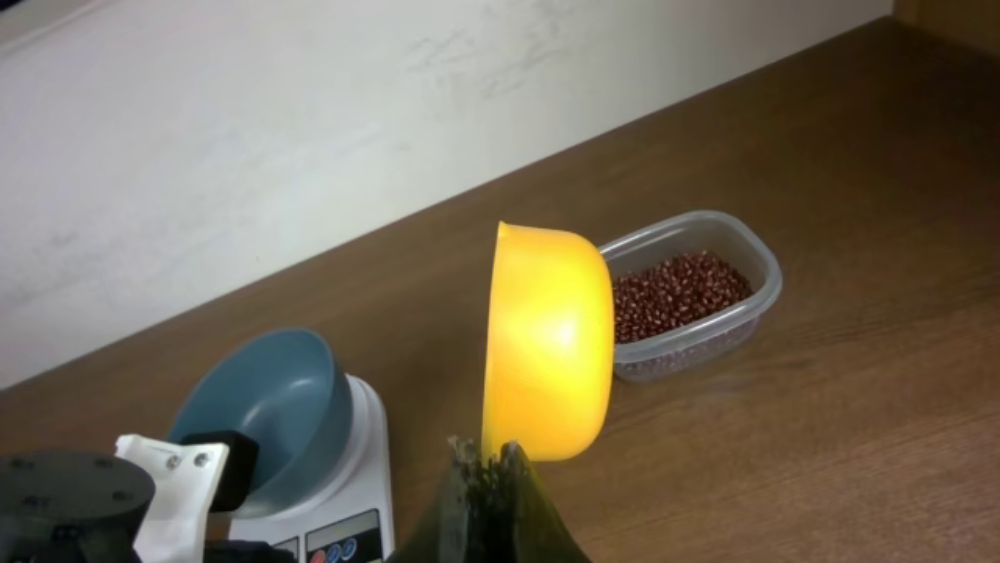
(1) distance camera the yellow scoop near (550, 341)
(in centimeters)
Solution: 10.8 cm
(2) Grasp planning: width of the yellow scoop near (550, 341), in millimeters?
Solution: 29 mm
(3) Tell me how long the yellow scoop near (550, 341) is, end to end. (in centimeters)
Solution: 5.3 cm
